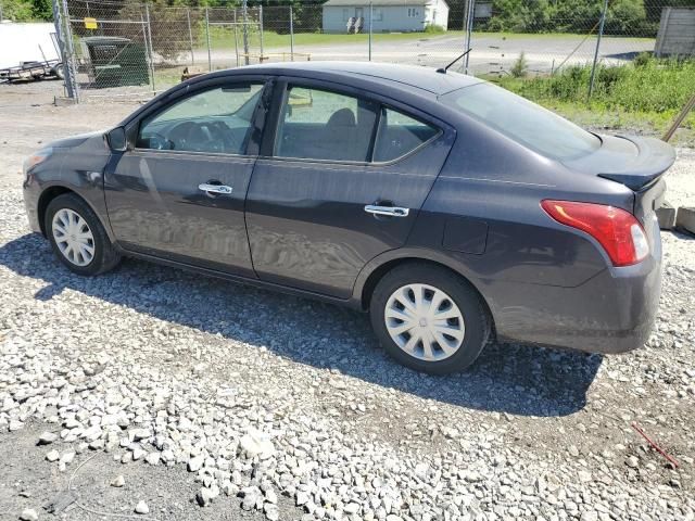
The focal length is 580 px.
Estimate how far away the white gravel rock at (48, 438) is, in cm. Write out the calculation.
Edges: (38, 438), (56, 438)
True size: about 9.5 cm
Size in the image = 56 - 38 = 18 px
Depth = focal length * true size / size in the image = 580 * 9.5 / 18 = 306.1 cm
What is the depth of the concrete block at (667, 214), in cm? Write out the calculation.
Edges: (666, 201), (666, 230)
True size: about 29.7 cm
Size in the image = 230 - 201 = 29 px
Depth = focal length * true size / size in the image = 580 * 29.7 / 29 = 594.0 cm
